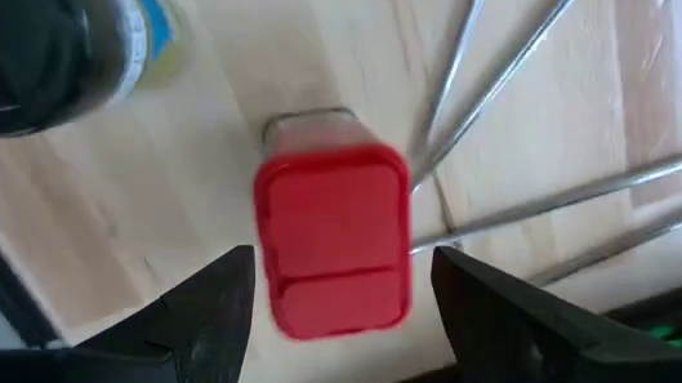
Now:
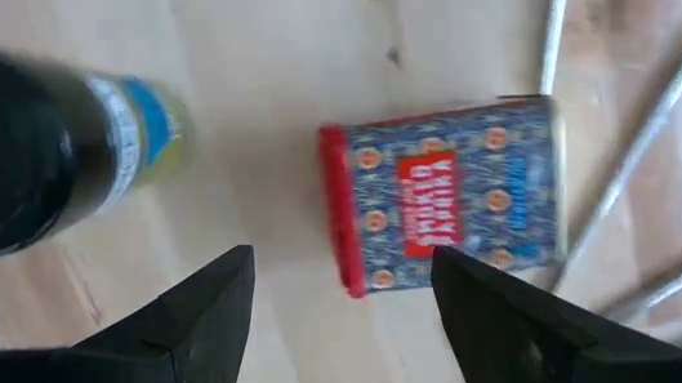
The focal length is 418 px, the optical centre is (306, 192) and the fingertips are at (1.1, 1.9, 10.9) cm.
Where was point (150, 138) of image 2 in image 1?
[154, 34]
